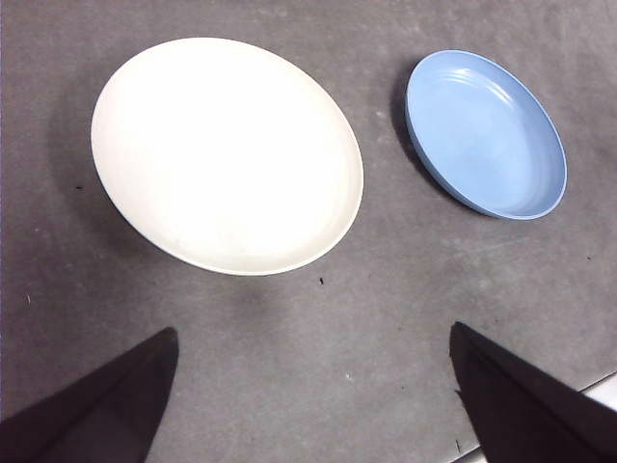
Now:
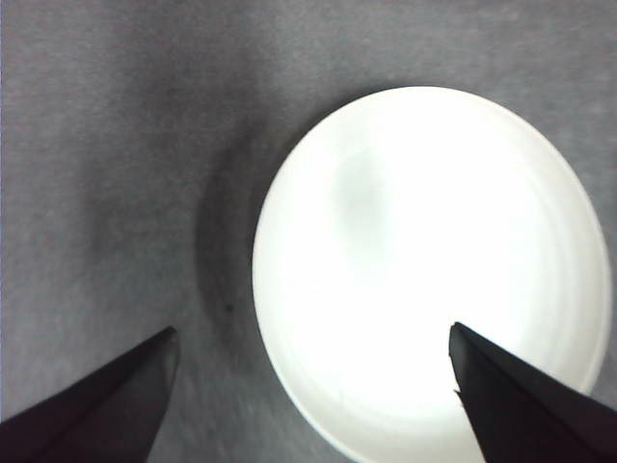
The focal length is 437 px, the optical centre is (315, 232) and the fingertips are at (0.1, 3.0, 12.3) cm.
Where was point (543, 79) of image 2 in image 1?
[309, 51]
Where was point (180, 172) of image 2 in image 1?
[33, 96]
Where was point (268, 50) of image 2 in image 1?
[101, 25]
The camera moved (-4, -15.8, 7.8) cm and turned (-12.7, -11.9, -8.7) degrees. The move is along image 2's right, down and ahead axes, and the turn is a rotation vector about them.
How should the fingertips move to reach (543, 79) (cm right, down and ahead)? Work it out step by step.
In image 1: (309, 51)
Lens distortion: small
Corrected for the turn = (309, 51) rotated by (12.7, 11.9, 8.7) degrees = (447, -75)
Shift in y = -75 − 79 = -154 px
Pixels from centre = -75 − 232 = -307 px
Depth = (focal length × move down − pixels from centre × move ahead) ÷ shift = (437 × (-15.8) − (-307) × 7.8) ÷ (-154) = (-6904.6 − (-2394.6)) ÷ (-154) = -4510 ÷ (-154) = 29.3 cm
Right of the camera ≈ 15.1 cm
Down from the camera ≈ -10.2 cm
Offset = (right, down, depth) − fingertips = (15.1, -10.2, 29.3) − (0.1, 3.0, 12.3) = (15.0, -13.2, 17.0) cm
Between the fingers? no
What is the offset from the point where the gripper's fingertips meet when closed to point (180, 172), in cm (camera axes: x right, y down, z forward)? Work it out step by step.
In image 1: (33, 96)
Lens distortion: small
Corrected for the turn = (33, 96) rotated by (12.7, 11.9, 8.7) degrees = (156, -35)
Shift in y = -35 − 172 = -207 px
Pixels from centre = -35 − 232 = -267 px
Depth = (focal length × move down − pixels from centre × move ahead) ÷ shift = (437 × (-15.8) − (-267) × 7.8) ÷ (-207) = (-6904.6 − (-2082.6)) ÷ (-207) = -4822 ÷ (-207) = 23.3 cm
Right of the camera = (x − centre x) × depth ÷ focal length = (180 − 315) × 23.3 ÷ 437 = -7.2 cm
Down from the camera = (y − centre y) × depth ÷ focal length = (172 − 232) × 23.3 ÷ 437 = -3.2 cm
Offset = (right, down, depth) − fingertips = (-7.2, -3.2, 23.3) − (0.1, 3.0, 12.3) = (-7.3, -6.2, 11.0) cm
Between the fingers? no
